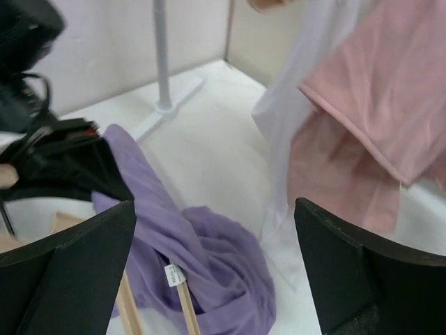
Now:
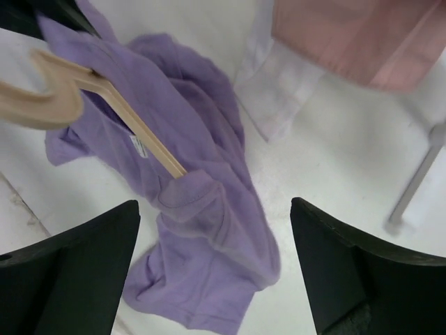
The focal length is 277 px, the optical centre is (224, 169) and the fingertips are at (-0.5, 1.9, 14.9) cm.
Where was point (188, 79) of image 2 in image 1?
[222, 238]
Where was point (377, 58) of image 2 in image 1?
[359, 212]
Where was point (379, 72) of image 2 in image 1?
[364, 221]
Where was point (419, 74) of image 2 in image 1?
[392, 219]
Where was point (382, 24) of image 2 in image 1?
[355, 194]
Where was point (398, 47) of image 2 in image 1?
[369, 205]
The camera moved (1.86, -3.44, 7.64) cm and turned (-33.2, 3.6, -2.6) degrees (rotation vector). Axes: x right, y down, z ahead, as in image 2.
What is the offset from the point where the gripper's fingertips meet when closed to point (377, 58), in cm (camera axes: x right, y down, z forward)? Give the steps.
Same point in image 1: (359, 212)
Lens distortion: small
Without the rotation = (359, 212) rotated by (33.2, -3.6, 2.6) degrees = (349, 51)
Shift in x = 349 - 377 = -28 px
Pixels from centre = 349 - 224 = 125 px
Depth = (focal length * move right - pixels from centre * move ahead) / shift = (277 * 1.86 - 125 * 7.64) / (-28) = (515.22 - 955) / (-28) = -439.78 / (-28) = 15.7 cm
Right of the camera ≈ 8.8 cm
Down from the camera ≈ -6.4 cm
Offset = (right, down, depth) - fingertips = (8.8, -6.4, 15.7) - (-0.5, 1.9, 14.9) = (9.3, -8.3, 0.8) cm
Between the fingers? no
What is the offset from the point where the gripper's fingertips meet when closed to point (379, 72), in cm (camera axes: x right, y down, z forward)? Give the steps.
Same point in image 1: (364, 221)
Lens distortion: small
Without the rotation = (364, 221) rotated by (33.2, -3.6, 2.6) degrees = (351, 61)
Shift in x = 351 - 379 = -28 px
Pixels from centre = 351 - 224 = 127 px
Depth = (focal length * move right - pixels from centre * move ahead) / shift = (277 * 1.86 - 127 * 7.64) / (-28) = (515.22 - 970.28) / (-28) = -455.06 / (-28) = 16.3 cm
Right of the camera = (x - centre x) * depth / focal length = (379 - 224) * 16.3 / 277 = 9.1 cm
Down from the camera = (y - centre y) * depth / focal length = (72 - 169) * 16.3 / 277 = -5.7 cm
Offset = (right, down, depth) - fingertips = (9.1, -5.7, 16.3) - (-0.5, 1.9, 14.9) = (9.6, -7.6, 1.4) cm
Between the fingers? no
